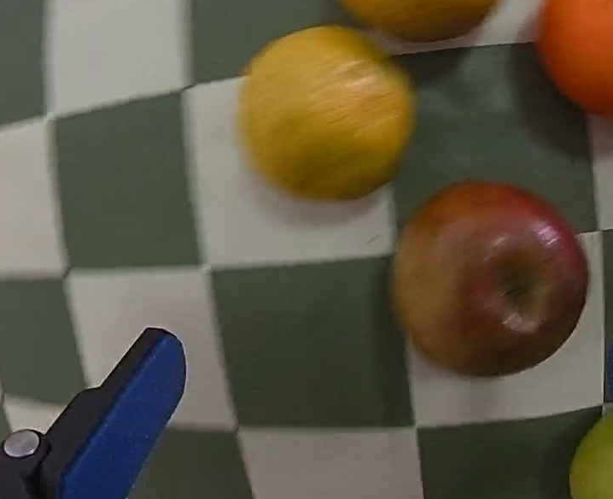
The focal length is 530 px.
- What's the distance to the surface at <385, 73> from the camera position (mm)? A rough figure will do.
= 159
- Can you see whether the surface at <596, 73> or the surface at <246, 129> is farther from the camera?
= surface at <246, 129>
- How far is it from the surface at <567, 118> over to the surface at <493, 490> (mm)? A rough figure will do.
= 161
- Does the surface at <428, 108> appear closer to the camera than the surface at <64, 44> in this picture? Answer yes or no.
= yes
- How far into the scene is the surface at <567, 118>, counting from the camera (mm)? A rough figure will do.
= 172
